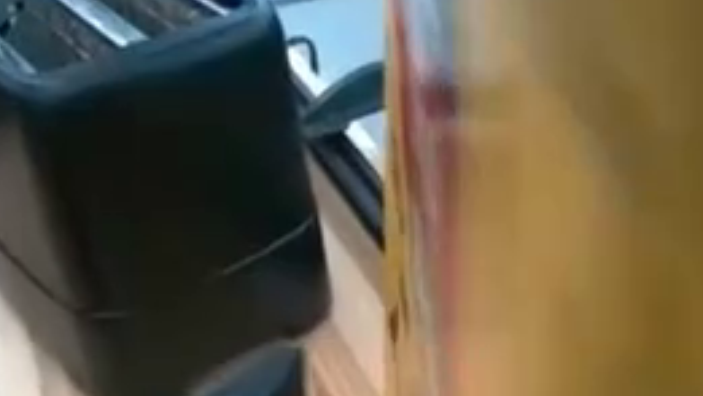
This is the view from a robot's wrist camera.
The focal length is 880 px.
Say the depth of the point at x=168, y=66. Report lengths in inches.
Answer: 13.5in
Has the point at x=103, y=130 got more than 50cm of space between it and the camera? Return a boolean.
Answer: False
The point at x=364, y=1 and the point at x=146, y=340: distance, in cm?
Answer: 257.7cm
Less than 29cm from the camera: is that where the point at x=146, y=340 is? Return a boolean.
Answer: False
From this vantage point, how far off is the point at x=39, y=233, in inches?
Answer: 14.7in
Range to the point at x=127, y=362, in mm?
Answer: 394mm
